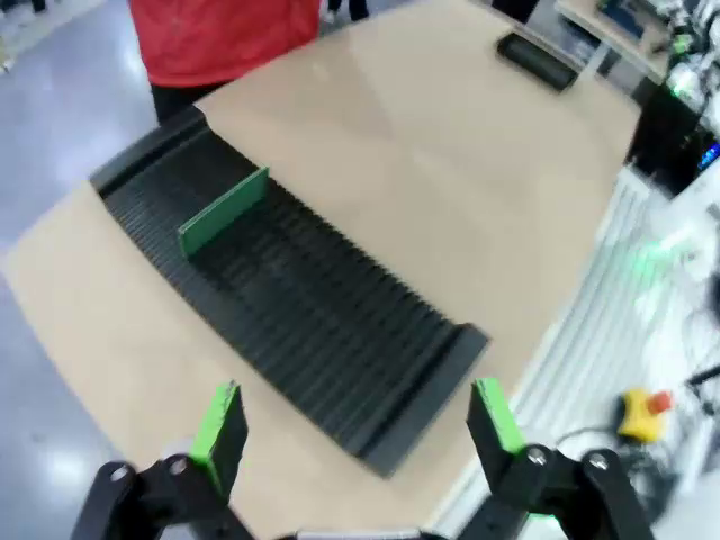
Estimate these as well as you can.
the spot at <506, 383> depth - 429 millimetres
d(the rack at <304, 304>, the PCB at <224, 213>) - 131 millimetres
3D distance between the spot at <658, 236> and the spot at <371, 95> - 715 millimetres
less depth (the spot at <658, 236> vs the PCB at <224, 213>) - the PCB at <224, 213>
